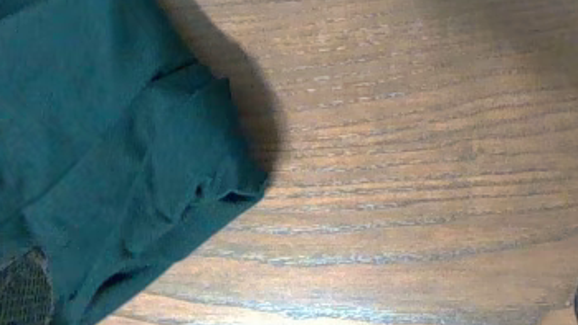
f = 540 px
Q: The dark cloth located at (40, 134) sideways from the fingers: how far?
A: 16.4 cm left
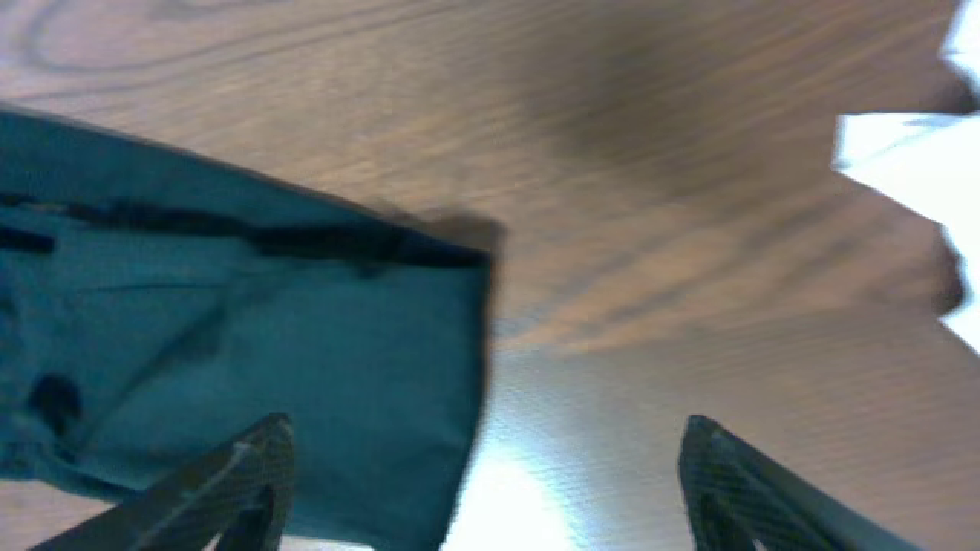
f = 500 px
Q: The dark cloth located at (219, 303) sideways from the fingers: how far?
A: 14.5 cm left
